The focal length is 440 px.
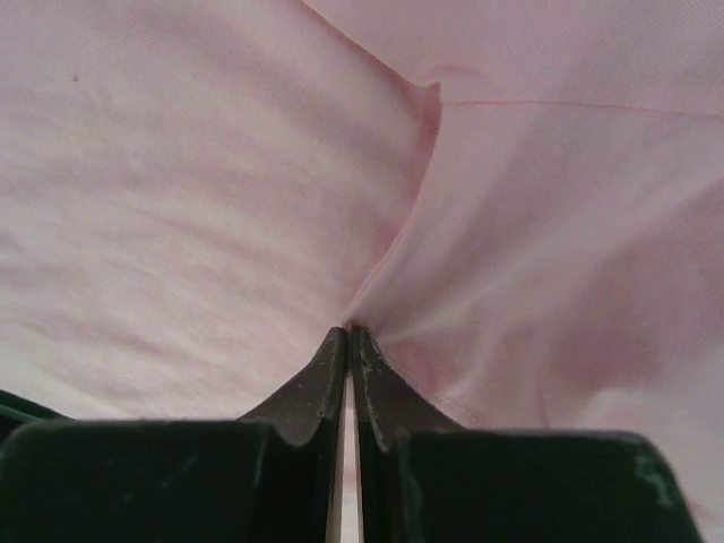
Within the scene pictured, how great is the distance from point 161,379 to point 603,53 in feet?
0.605

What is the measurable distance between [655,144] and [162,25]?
0.133 m

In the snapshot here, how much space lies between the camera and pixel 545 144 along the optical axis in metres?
0.119

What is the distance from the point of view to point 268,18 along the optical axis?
0.365ft

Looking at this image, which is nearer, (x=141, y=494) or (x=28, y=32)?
(x=141, y=494)

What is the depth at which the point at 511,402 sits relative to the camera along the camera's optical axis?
6.49 inches

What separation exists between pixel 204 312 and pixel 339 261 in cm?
5.5

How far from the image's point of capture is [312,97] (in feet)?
0.395

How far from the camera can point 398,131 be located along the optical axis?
0.123 meters

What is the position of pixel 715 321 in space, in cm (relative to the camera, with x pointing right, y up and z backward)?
(11.3, -1.5, -14.0)

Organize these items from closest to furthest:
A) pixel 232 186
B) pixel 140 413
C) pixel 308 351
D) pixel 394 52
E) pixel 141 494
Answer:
pixel 141 494
pixel 394 52
pixel 232 186
pixel 308 351
pixel 140 413

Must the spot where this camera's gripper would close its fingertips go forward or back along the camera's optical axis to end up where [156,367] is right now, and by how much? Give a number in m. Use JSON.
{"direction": "forward", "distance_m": 0.027}

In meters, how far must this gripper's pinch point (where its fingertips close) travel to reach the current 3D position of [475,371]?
0.048

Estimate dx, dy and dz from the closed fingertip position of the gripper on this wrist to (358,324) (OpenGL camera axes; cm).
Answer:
(0.2, 0.3, -0.5)

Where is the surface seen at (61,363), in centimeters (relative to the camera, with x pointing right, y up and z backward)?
(-12.3, -3.6, -17.9)

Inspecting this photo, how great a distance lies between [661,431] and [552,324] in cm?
6.6

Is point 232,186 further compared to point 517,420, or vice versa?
point 517,420

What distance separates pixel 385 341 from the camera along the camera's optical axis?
157 millimetres

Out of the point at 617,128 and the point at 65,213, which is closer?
the point at 617,128

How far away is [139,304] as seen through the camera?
16.1 centimetres

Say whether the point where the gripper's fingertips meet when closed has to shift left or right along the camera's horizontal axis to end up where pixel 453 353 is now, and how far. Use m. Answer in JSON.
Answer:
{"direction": "right", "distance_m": 0.036}

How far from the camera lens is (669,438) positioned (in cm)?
16.6

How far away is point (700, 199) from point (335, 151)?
104 millimetres

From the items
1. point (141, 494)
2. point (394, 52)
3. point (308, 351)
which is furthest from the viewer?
point (308, 351)

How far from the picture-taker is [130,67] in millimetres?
120

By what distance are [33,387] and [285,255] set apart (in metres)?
0.134

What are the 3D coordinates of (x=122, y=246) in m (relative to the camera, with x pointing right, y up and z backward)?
(-0.081, 0.010, -0.149)
